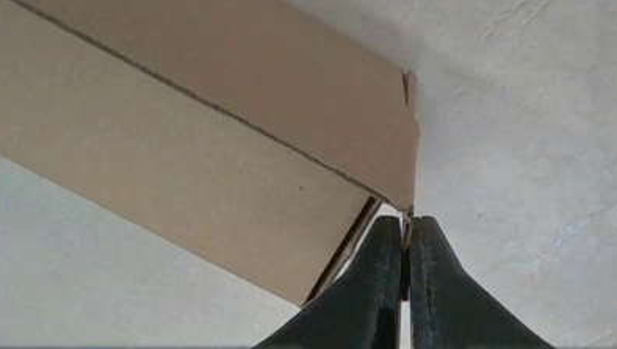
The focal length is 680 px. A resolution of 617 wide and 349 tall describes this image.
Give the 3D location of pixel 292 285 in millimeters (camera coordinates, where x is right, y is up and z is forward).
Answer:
(-3, -28, 176)

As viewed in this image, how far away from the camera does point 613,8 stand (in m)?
0.233

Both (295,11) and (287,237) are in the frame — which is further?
(295,11)

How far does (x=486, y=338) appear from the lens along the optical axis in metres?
0.079

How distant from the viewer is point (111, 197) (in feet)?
0.572

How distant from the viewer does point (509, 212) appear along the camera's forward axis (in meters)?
0.266

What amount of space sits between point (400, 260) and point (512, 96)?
15.5 cm

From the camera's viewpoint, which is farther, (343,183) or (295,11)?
(295,11)

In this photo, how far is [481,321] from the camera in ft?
0.279

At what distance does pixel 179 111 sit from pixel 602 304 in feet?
0.664

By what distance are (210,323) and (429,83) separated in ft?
0.456

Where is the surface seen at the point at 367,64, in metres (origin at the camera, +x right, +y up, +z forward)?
(0.020, 0.037, 0.229)

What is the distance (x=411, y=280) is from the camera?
108 millimetres

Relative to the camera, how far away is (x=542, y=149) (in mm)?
255

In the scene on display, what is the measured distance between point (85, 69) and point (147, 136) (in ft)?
0.066

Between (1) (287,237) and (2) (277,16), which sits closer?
(1) (287,237)

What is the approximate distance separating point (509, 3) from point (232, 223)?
13.5 centimetres

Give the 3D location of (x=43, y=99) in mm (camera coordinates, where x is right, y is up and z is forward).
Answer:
(-60, 17, 167)

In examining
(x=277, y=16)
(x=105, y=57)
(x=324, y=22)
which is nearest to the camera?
(x=105, y=57)

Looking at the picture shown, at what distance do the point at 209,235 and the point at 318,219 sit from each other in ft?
0.091

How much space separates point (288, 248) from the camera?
17.1 centimetres

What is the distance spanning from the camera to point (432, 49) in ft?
0.813

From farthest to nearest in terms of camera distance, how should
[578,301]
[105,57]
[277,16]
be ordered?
[578,301], [277,16], [105,57]
